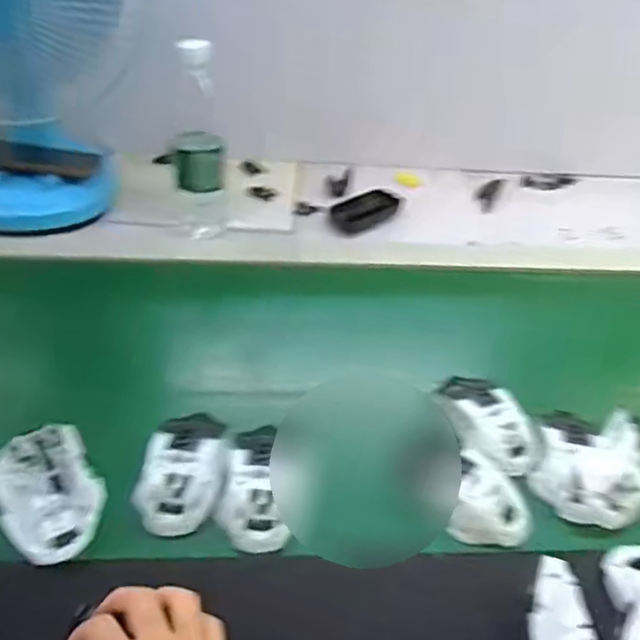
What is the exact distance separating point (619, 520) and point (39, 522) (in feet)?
1.49

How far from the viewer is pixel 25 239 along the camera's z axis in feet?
2.49

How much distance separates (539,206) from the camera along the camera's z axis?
3.125 ft

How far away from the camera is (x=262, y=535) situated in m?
0.50

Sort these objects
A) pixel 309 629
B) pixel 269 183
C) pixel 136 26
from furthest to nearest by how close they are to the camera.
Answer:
pixel 269 183
pixel 136 26
pixel 309 629

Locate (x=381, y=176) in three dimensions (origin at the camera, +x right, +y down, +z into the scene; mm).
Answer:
(96, -221, 997)

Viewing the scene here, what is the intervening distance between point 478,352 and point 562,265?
180 millimetres

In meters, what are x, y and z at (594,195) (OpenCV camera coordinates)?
(0.419, -0.189, 0.973)

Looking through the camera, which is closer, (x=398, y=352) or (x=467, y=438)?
(x=467, y=438)

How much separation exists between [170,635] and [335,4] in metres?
0.73

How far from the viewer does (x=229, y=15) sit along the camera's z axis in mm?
791

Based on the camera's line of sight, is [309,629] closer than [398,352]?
Yes

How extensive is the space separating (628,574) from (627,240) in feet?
1.87

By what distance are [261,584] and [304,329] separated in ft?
0.89

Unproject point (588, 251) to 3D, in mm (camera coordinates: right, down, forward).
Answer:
(369, -94, 876)

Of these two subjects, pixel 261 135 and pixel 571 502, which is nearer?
pixel 571 502

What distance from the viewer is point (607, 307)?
0.80 metres

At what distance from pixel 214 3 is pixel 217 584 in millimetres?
641

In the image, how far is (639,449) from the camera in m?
0.52

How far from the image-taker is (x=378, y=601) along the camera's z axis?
50.7cm

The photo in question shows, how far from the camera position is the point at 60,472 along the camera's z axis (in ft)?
1.75

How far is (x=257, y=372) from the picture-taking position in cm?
66.5

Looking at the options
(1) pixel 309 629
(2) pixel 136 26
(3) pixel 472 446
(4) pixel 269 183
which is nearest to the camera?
(1) pixel 309 629
